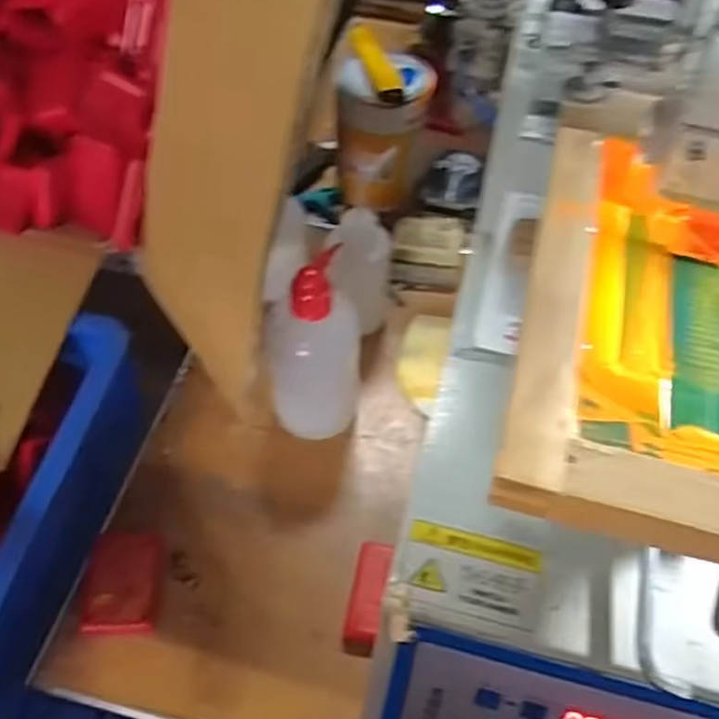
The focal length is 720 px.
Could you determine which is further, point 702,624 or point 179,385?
point 179,385

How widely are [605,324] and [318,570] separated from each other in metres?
0.35

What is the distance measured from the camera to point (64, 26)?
68.9 cm

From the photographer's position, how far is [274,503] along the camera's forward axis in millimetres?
632

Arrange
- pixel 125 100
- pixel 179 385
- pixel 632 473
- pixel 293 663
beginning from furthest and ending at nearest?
pixel 179 385 > pixel 125 100 > pixel 293 663 > pixel 632 473

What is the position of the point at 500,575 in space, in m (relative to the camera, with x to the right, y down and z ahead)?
(0.082, 0.125, 0.413)

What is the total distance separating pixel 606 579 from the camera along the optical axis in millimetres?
412

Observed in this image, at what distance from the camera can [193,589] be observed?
0.58 metres

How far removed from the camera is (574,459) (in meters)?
0.28

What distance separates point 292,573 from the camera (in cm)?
60.0

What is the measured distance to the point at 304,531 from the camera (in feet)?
2.04

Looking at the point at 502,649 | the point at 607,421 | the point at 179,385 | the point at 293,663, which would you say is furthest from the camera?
the point at 179,385

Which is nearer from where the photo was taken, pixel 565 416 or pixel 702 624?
pixel 565 416

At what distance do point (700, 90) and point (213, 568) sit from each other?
0.48 m

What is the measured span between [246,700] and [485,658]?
0.734 ft

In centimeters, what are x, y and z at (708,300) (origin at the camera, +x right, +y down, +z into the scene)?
(17.8, -3.0, 36.7)

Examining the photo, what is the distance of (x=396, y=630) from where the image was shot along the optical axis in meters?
0.40

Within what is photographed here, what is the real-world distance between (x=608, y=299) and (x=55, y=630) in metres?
0.48

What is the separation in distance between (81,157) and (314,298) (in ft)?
0.96

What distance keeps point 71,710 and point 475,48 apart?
0.67 m

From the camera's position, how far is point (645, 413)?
1.055 feet

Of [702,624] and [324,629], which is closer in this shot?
[702,624]

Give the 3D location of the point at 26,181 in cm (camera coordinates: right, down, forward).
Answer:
(-30.5, -16.3, 66.5)
